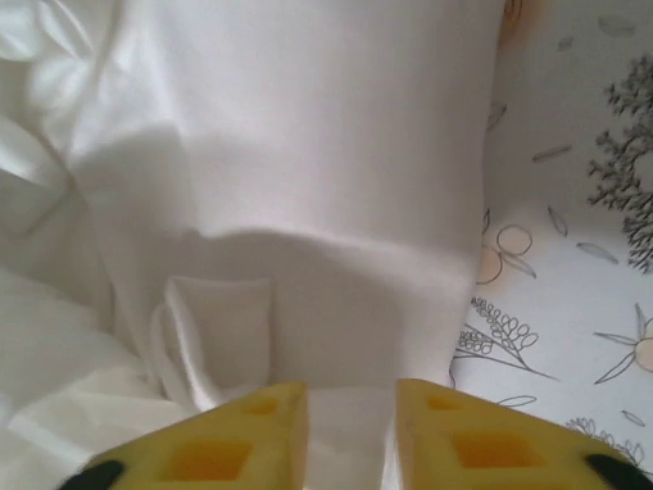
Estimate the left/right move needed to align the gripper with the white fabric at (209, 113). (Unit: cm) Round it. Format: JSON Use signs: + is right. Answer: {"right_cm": -4}
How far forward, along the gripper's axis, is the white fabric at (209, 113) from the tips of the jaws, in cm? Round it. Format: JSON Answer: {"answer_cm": 6}
